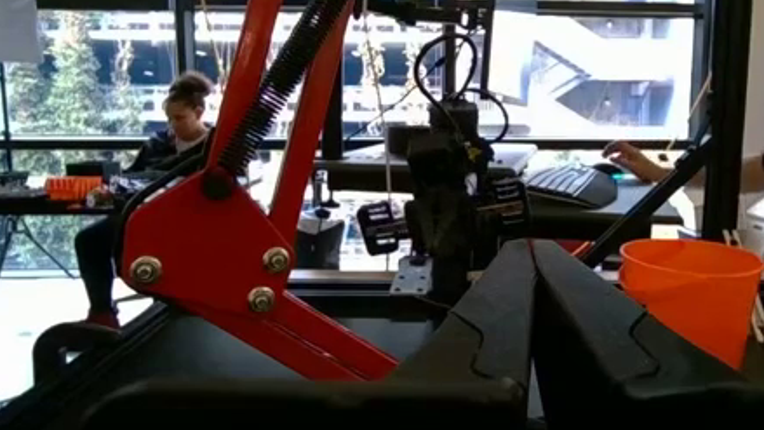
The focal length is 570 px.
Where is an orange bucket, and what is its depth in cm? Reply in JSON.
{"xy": [690, 295], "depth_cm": 53.6}
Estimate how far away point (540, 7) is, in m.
3.305
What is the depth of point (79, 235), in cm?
251.7
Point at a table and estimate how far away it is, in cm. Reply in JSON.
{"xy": [576, 223], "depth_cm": 109.6}
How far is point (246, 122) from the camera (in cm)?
18.6
